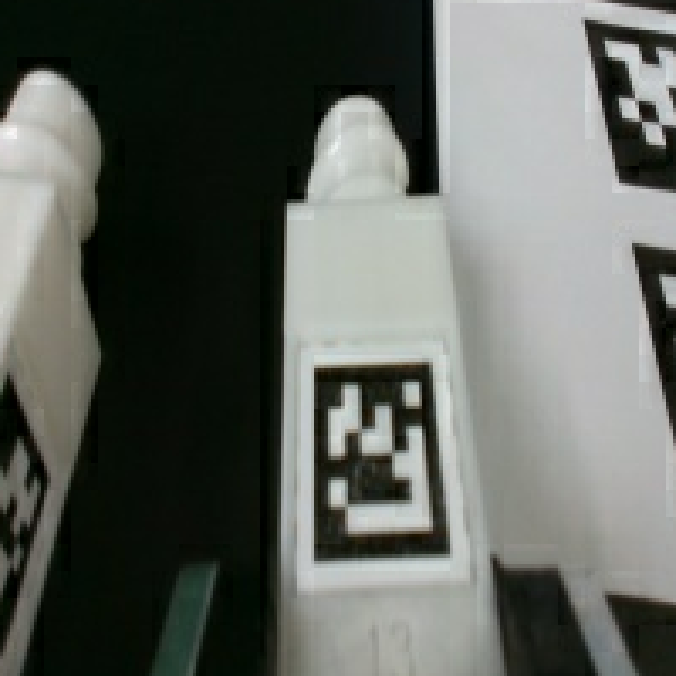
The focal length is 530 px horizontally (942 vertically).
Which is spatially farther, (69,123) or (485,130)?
(485,130)

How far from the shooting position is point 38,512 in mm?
103

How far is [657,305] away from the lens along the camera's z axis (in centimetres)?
13.9

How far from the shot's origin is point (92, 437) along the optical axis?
0.119 metres

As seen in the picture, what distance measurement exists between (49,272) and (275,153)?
6.9cm

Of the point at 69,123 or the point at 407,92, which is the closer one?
the point at 69,123

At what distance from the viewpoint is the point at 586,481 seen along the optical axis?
0.119 meters

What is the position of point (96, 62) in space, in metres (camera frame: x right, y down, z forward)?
(-0.075, -0.048, 0.168)

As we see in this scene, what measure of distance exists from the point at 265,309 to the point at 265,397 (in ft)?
0.051

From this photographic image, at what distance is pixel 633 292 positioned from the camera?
0.462ft

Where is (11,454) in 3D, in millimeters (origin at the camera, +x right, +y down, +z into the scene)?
(-56, 11, 94)

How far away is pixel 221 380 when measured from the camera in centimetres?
12.5

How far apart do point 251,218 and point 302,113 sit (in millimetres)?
30

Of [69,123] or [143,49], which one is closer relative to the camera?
[69,123]

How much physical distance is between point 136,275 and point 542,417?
0.102 meters

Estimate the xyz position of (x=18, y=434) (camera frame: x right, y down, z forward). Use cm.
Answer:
(-5.6, 1.0, 9.5)

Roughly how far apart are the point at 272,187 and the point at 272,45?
0.128 ft

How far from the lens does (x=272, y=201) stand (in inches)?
5.83

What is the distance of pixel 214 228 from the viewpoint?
14.3cm

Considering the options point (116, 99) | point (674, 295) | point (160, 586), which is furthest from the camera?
point (116, 99)

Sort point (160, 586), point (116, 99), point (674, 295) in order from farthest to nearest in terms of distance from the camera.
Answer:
point (116, 99), point (674, 295), point (160, 586)

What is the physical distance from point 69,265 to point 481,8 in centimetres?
14.3

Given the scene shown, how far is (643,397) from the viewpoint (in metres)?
0.128
